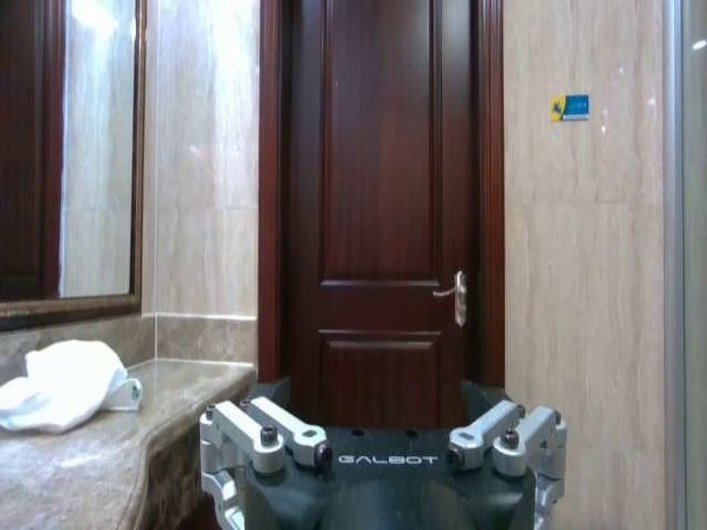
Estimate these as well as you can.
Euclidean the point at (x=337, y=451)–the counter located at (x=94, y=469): 0.64 meters
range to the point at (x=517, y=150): 1.20 meters
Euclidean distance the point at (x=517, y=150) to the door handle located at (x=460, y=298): 0.42 meters
